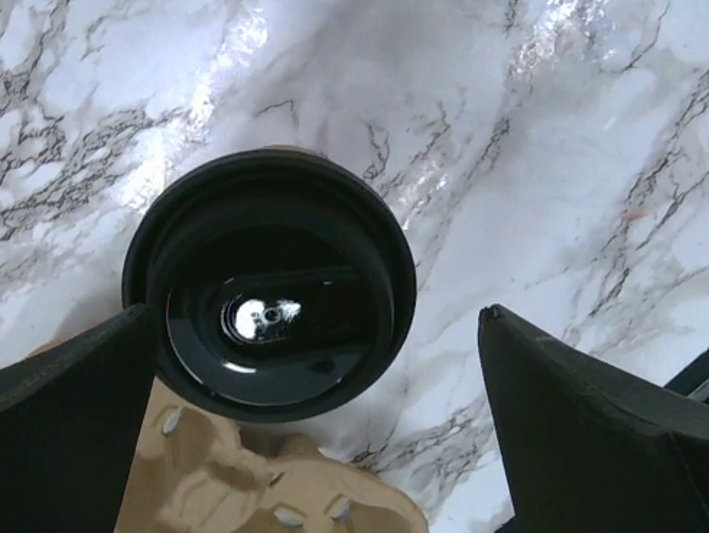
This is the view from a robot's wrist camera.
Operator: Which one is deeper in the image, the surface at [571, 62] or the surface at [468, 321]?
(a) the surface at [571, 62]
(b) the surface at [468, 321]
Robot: b
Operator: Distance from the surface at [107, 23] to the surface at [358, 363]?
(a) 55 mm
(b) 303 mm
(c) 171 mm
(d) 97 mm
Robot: c
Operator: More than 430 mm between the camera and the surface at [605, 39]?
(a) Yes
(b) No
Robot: b
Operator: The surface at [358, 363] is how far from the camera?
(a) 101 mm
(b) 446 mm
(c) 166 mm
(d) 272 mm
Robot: c
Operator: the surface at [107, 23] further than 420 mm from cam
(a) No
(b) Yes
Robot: a
